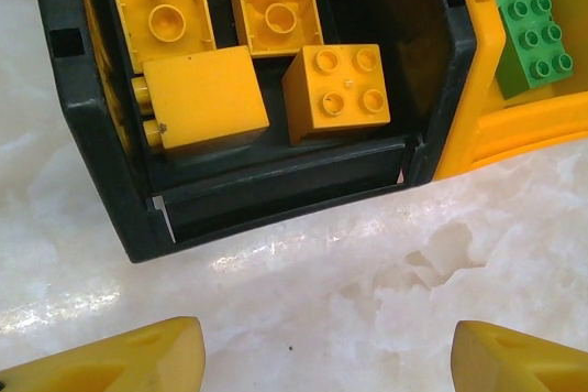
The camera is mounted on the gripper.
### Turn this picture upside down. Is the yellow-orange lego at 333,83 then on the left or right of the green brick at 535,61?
right

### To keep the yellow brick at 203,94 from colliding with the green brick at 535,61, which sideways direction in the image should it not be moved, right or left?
right

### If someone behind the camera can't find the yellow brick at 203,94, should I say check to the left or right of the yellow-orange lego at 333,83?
left

